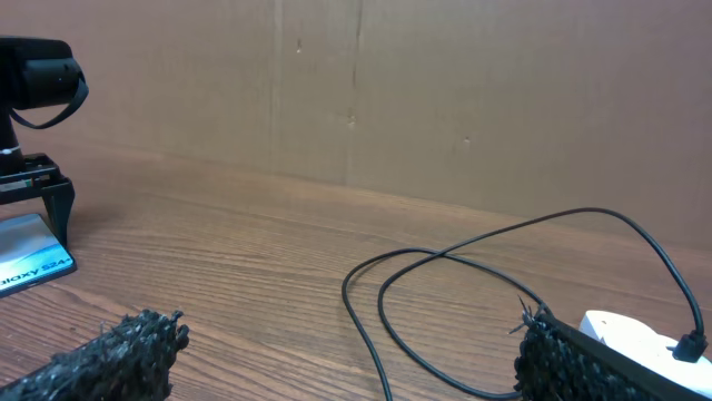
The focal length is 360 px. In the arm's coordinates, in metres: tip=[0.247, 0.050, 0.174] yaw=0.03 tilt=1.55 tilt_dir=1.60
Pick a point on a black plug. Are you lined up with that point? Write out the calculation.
Black plug: pixel (688, 351)
Going straight down, the gripper lands: below the picture
Error right in the picture: about 0.259 m
Error up in the picture: about 0.123 m
Picture right, in the arm's axes = (cos(yaw), sin(yaw)) = (cos(0.03), sin(0.03)) = (1.000, 0.030)
Picture up, in the arm's axes = (-sin(yaw), cos(yaw)) = (-0.030, 1.000)
Move = error right * picture right + error up * picture up = 0.259 * (1.000, 0.030) + 0.123 * (-0.030, 1.000) = (0.255, 0.131) m
New position = tip + move = (0.247, 0.050) + (0.255, 0.131) = (0.502, 0.181) m
Length of the move = sqrt(0.255^2 + 0.131^2) = 0.287 m
Lined up (within 0.02 m)? 0.287 >= 0.02, so no
